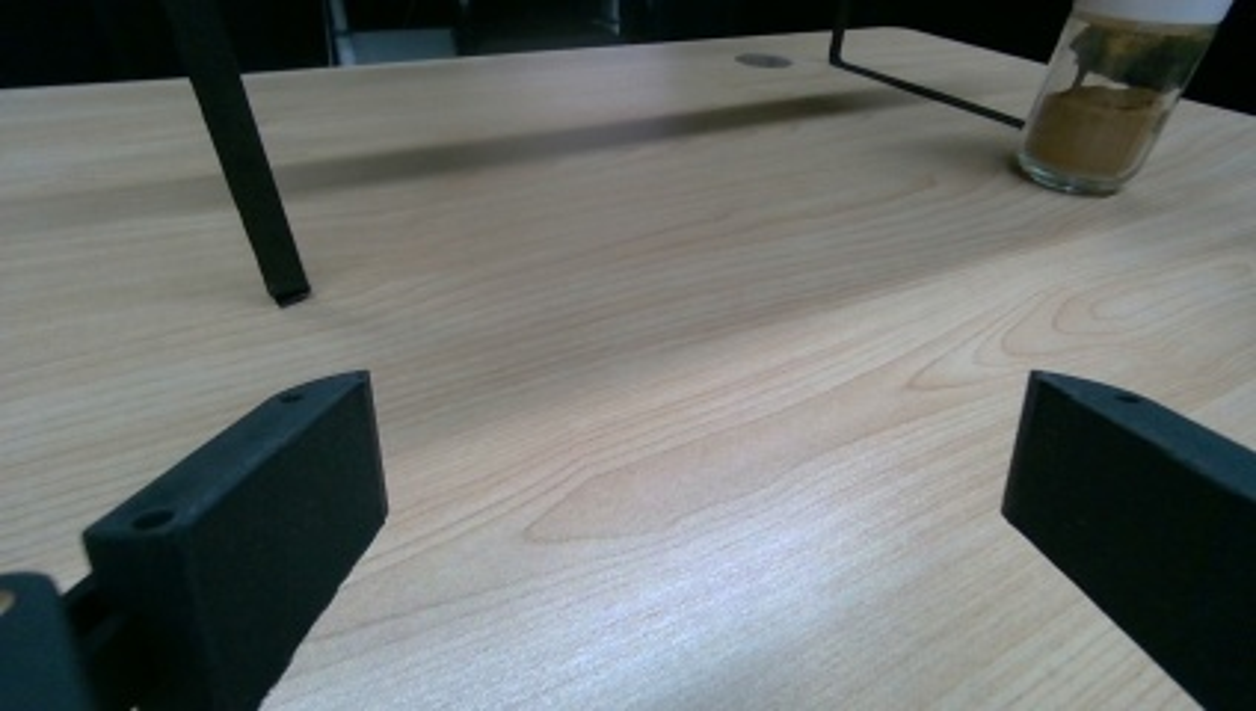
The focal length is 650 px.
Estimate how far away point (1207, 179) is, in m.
0.315
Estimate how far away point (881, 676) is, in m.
0.107
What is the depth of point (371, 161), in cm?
28.2
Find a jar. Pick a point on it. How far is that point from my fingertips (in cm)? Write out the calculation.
Where the fingertips would meet: pixel (683, 399), depth: about 11.4 cm
Jar: pixel (1112, 96), depth: about 25.6 cm
Forward = object depth - fingertip depth = 25.6 - 11.4 = 14.2 cm
Right of the fingertips: about 18.4 cm
Down from the fingertips: about -11.2 cm
Distance = sqrt(forward^2 + right^2 + down^2) = sqrt(14.2^2 + 18.4^2 + (-11.2)^2) = 25.8 cm
